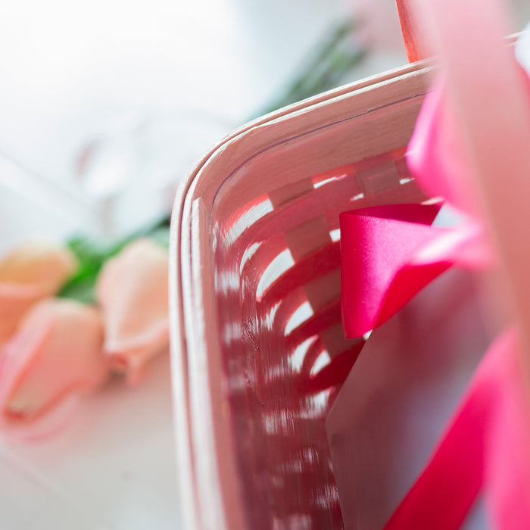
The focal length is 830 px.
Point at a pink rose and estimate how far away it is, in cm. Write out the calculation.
Location: (134, 306)
Edges: (129, 381), (138, 239)
Span in pixels = √((138 - 129)² + (381 - 239)²) = 142 px
Real span ≈ 5.5 cm
Distance from the camera = focal length · real span / span in pixels = 830 · 5.5 / 142 = 32.1 cm
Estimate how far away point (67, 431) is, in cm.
32.7
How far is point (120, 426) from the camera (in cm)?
32.5
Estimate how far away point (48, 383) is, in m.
0.305
